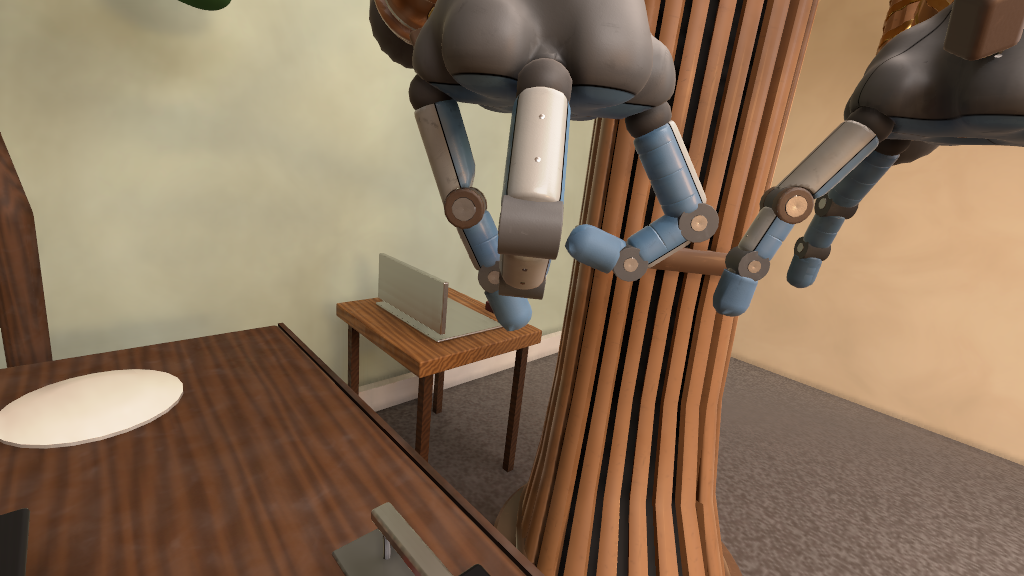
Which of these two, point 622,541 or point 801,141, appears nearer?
point 622,541

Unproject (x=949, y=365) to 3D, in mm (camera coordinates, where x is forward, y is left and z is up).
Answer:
(2307, -2234, -396)

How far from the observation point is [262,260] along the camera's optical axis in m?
1.580

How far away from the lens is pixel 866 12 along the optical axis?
7.811 feet

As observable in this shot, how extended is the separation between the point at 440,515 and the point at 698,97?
81.0cm

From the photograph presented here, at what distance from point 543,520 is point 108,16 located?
1.653 m

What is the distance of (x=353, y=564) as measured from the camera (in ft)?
1.091

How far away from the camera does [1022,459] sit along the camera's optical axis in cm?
216.0

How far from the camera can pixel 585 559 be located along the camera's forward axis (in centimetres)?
91.7

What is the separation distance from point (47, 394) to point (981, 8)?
975 mm

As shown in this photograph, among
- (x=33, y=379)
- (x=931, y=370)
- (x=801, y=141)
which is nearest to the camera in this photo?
(x=33, y=379)

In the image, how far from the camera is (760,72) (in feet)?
2.626

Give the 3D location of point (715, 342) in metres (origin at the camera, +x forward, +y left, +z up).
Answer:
(0.943, -0.424, -0.114)

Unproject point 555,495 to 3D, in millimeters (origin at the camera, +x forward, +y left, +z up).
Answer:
(980, -94, -450)

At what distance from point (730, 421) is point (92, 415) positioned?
239.8 cm

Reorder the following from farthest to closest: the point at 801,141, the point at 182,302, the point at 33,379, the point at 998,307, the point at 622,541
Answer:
the point at 801,141 > the point at 998,307 > the point at 182,302 > the point at 622,541 > the point at 33,379

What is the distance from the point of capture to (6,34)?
3.487ft

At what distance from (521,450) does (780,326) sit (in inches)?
77.91

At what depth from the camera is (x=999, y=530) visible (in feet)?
5.588

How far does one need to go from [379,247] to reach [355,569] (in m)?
1.649

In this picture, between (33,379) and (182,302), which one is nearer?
(33,379)

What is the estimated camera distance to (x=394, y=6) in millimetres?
416

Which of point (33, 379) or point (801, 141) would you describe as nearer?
point (33, 379)
